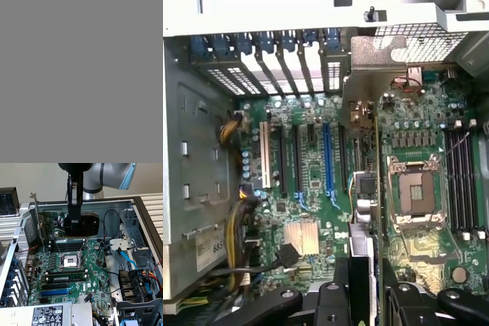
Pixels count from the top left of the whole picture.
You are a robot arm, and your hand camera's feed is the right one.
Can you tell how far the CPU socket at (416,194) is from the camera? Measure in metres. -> 0.353 metres
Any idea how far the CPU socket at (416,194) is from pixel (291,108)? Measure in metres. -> 0.204 metres
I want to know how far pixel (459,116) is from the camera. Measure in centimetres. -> 35.7 centimetres
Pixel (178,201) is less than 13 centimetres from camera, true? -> No
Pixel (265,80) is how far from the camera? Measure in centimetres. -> 31.6 centimetres
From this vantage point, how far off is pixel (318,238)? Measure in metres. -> 0.355 metres
